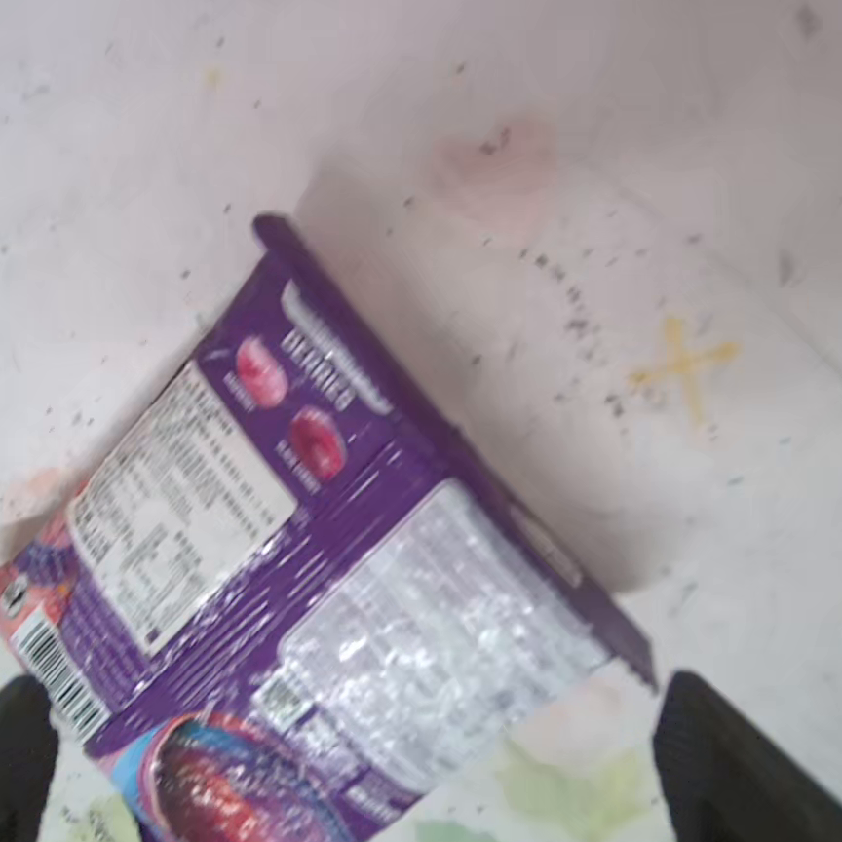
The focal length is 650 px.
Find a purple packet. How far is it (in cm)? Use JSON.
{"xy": [295, 528], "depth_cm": 17.0}
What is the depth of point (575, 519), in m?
0.176
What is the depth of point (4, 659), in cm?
22.6
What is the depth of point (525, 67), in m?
0.171
